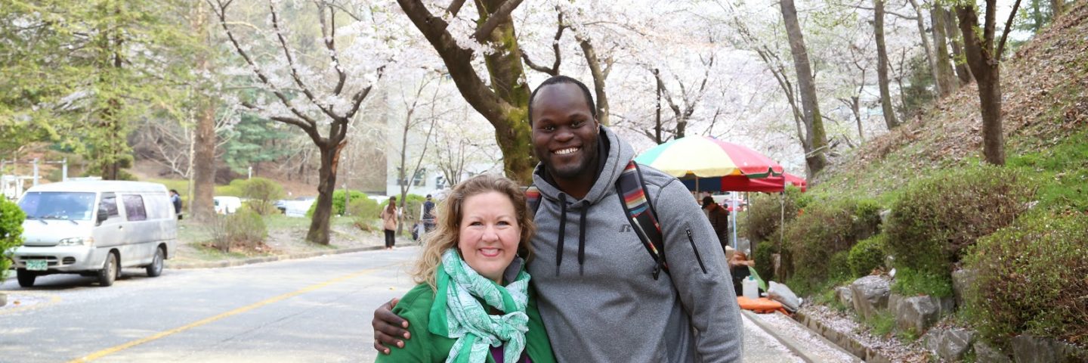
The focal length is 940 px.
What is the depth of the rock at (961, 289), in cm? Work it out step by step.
Endpoints: (961, 268), (963, 304)
Real span: about 29.7 cm
Span in pixels = sqrt((963 - 961)^2 + (304 - 268)^2) = 36 px
Distance from the camera = focal length * real span / span in pixels = 940 * 29.7 / 36 = 775.5 cm
